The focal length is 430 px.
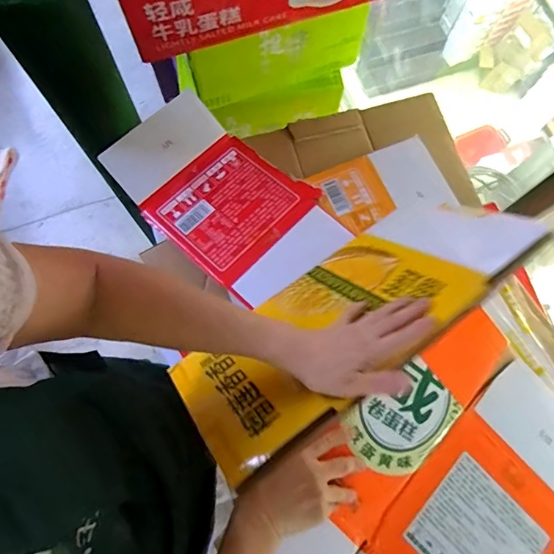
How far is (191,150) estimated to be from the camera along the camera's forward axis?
73.0cm

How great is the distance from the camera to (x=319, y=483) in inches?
17.30

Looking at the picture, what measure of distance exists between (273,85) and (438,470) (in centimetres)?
73.6

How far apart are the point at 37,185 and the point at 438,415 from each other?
5.264ft

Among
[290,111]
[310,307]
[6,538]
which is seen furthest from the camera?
[290,111]

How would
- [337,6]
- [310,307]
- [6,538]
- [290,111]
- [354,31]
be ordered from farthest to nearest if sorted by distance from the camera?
1. [290,111]
2. [354,31]
3. [337,6]
4. [310,307]
5. [6,538]

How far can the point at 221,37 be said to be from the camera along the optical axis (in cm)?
63.8

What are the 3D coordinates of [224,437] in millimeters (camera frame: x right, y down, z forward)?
(-51, 153, 415)

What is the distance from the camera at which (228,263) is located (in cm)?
65.2

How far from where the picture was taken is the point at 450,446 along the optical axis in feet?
1.802

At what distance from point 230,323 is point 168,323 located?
0.198ft

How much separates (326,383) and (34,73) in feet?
1.658

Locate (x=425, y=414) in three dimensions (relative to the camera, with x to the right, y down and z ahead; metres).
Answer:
(0.182, 0.168, 0.540)

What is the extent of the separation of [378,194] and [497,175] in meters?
1.216

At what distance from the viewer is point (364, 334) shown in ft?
1.381

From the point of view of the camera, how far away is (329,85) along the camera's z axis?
0.913m

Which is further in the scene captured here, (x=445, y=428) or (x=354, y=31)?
(x=354, y=31)

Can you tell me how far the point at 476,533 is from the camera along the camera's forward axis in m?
0.545

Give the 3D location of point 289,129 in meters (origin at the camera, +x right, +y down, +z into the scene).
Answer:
(0.021, -0.257, 0.753)

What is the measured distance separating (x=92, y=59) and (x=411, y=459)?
2.083 ft

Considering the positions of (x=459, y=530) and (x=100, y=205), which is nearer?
(x=459, y=530)

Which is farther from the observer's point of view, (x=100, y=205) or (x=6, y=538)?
(x=100, y=205)

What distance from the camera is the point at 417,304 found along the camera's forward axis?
0.448 metres
